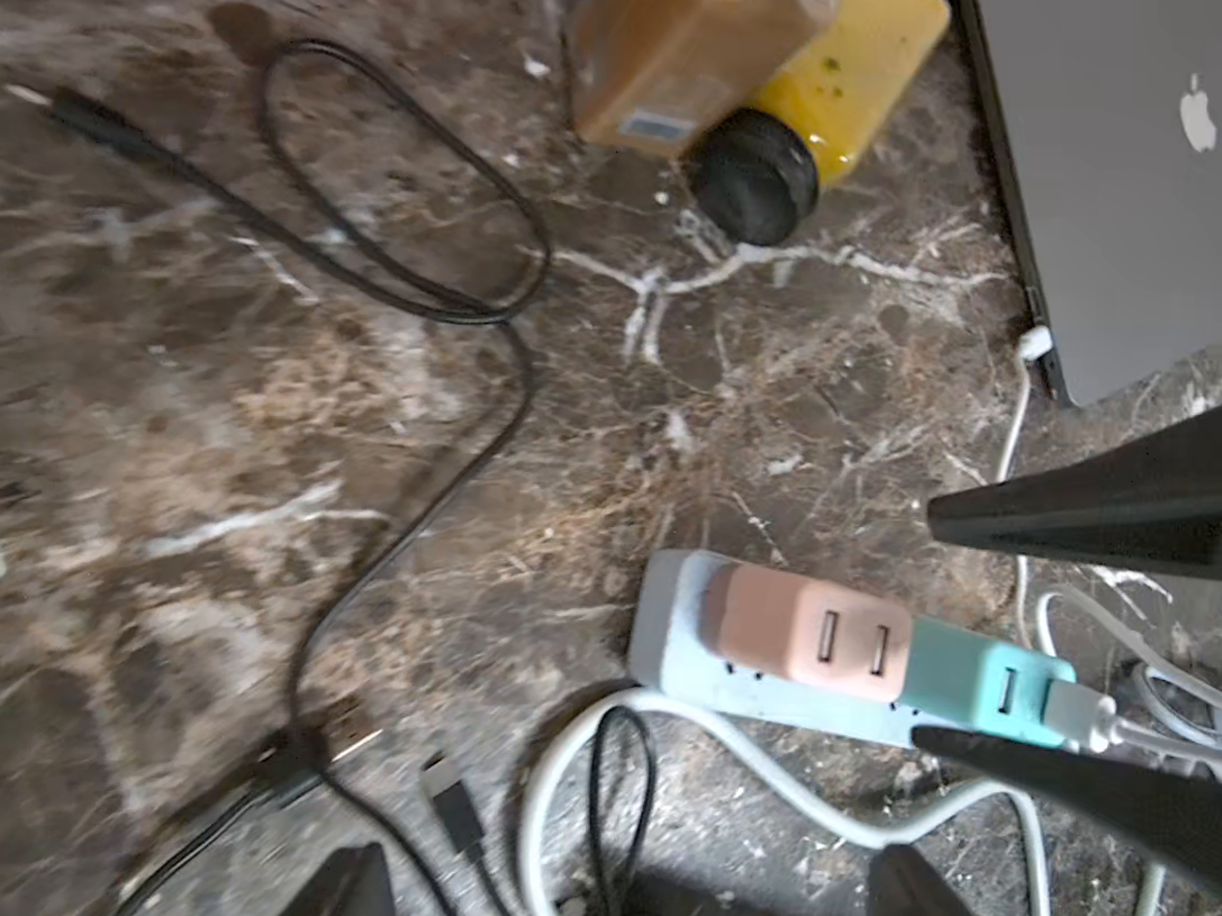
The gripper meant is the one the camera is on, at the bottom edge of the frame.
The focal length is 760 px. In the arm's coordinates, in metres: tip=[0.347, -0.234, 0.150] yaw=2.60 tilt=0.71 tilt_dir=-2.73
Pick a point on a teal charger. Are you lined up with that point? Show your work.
Teal charger: pixel (974, 681)
Going straight down, the gripper lands at: (407, 689)
Offset right in the image ~ 0.145 m
Offset up in the image ~ 0.001 m
Image right, in the arm's axes = (cos(yaw), sin(yaw)) = (cos(2.60), sin(2.60)) = (-0.857, 0.516)
Image up, in the arm's axes = (-sin(yaw), cos(yaw)) = (-0.516, -0.857)
Move = offset right * image right + offset up * image up = 0.145 * (-0.857, 0.516) + 0.001 * (-0.516, -0.857) = (-0.125, 0.074) m
Goal = tip + move = (0.347, -0.234) + (-0.125, 0.074) = (0.222, -0.160) m
Length of the move = sqrt((-0.125)**2 + 0.074**2) = 0.145 m
Lined up (within 0.02 m)? 0.145 >= 0.02, so no
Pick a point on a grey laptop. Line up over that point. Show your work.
Grey laptop: pixel (1150, 137)
Going straight down, the gripper lands at: (407, 689)
Offset right in the image ~ 0.358 m
Offset up in the image ~ 0.225 m
Image right, in the arm's axes = (cos(yaw), sin(yaw)) = (cos(2.60), sin(2.60)) = (-0.857, 0.516)
Image up, in the arm's axes = (-sin(yaw), cos(yaw)) = (-0.516, -0.857)
Move = offset right * image right + offset up * image up = 0.358 * (-0.857, 0.516) + 0.225 * (-0.516, -0.857) = (-0.423, -0.008) m
Goal = tip + move = (0.347, -0.234) + (-0.423, -0.008) = (-0.076, -0.242) m
Length of the move = sqrt((-0.423)**2 + (-0.008)**2) = 0.423 m
Lined up already (within 0.02 m)? 0.423 >= 0.02, so no
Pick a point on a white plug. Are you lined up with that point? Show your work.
White plug: pixel (1032, 344)
Going straight down, the gripper lands at: (407, 689)
Offset right in the image ~ 0.265 m
Offset up in the image ~ 0.118 m
Image right, in the arm's axes = (cos(yaw), sin(yaw)) = (cos(2.60), sin(2.60)) = (-0.857, 0.516)
Image up, in the arm's axes = (-sin(yaw), cos(yaw)) = (-0.516, -0.857)
Move = offset right * image right + offset up * image up = 0.265 * (-0.857, 0.516) + 0.118 * (-0.516, -0.857) = (-0.288, 0.036) m
Goal = tip + move = (0.347, -0.234) + (-0.288, 0.036) = (0.059, -0.198) m
Length of the move = sqrt((-0.288)**2 + 0.036**2) = 0.290 m
Lined up (within 0.02 m)? 0.290 >= 0.02, so no
